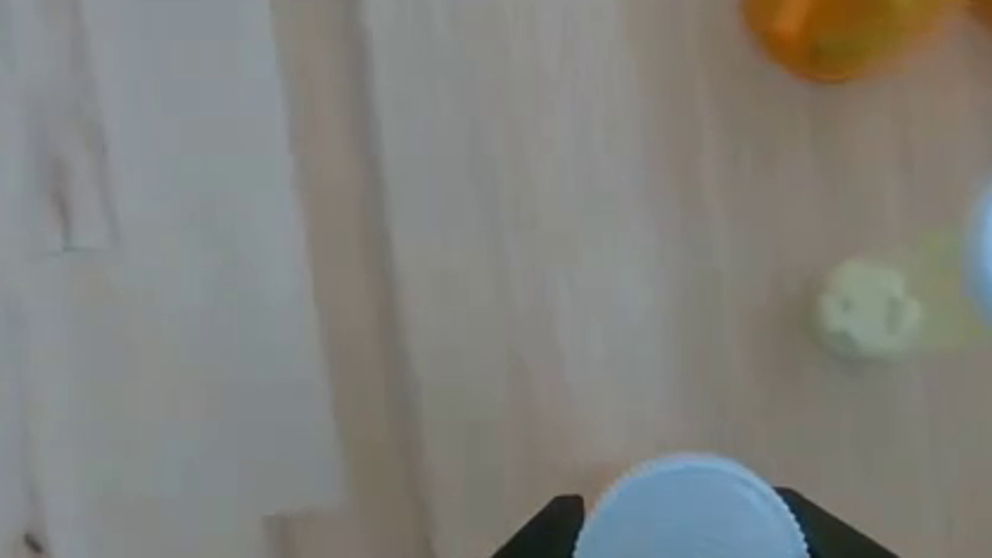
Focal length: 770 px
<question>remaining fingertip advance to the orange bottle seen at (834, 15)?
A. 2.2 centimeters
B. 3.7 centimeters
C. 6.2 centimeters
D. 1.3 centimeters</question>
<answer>C</answer>
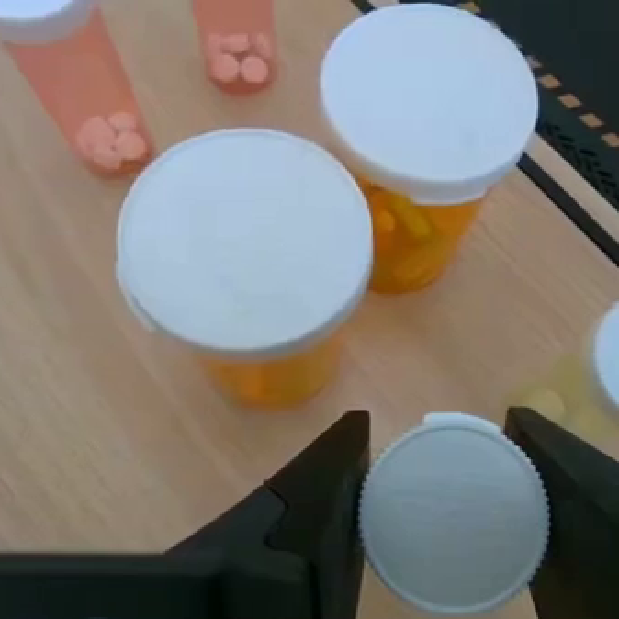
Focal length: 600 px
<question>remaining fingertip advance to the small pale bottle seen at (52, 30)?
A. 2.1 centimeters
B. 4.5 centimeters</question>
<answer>B</answer>
